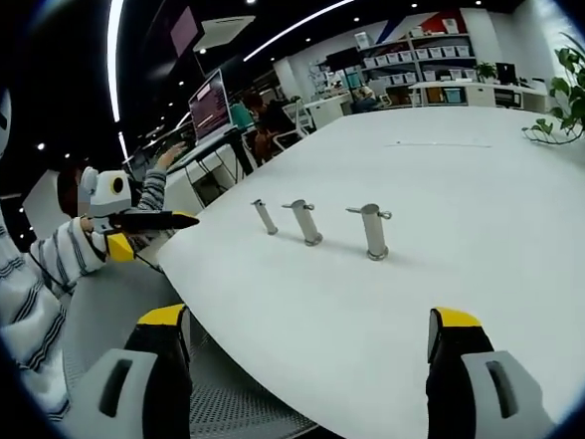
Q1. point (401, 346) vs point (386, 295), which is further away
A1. Point (386, 295).

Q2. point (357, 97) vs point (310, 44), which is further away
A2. Point (310, 44).

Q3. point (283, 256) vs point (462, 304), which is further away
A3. Point (283, 256).

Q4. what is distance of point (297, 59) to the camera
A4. About 4882 millimetres.

